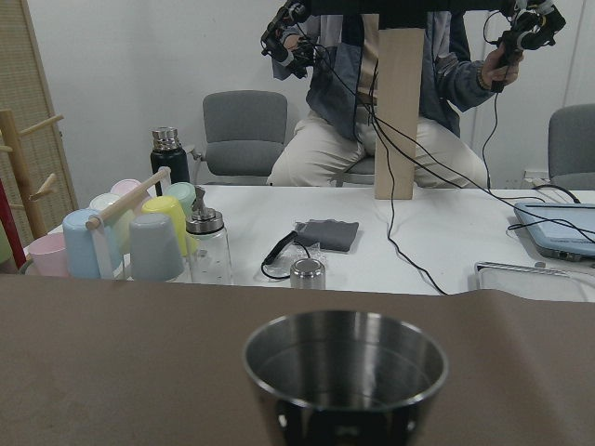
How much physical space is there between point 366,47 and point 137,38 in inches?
56.66

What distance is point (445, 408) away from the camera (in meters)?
0.357

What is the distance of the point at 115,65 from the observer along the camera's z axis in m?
2.320

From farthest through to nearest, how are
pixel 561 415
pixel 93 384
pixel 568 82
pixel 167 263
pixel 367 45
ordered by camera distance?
pixel 568 82
pixel 367 45
pixel 167 263
pixel 93 384
pixel 561 415

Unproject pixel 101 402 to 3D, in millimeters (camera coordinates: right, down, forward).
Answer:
(-170, 154, 373)

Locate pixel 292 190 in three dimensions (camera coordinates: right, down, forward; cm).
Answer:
(-1.6, -9.7, 118.1)

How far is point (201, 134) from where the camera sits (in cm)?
242.4

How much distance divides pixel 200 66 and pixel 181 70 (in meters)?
0.105

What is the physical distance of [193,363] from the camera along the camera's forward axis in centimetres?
41.5

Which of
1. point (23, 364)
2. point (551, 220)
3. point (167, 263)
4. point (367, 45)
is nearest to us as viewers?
point (23, 364)

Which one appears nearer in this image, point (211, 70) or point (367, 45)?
point (367, 45)

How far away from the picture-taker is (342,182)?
143.9 cm

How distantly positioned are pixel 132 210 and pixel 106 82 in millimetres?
2019

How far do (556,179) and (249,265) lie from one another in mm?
1343

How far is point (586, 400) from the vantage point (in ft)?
1.175

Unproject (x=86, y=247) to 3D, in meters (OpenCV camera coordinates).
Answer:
(-0.292, 0.031, 0.597)

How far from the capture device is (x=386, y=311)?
482 mm

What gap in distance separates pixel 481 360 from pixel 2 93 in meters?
1.707

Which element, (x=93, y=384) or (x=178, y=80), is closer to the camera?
(x=93, y=384)

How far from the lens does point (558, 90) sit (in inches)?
84.92

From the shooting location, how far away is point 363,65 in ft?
4.522

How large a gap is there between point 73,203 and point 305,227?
1.290m

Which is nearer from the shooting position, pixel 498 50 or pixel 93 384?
pixel 93 384
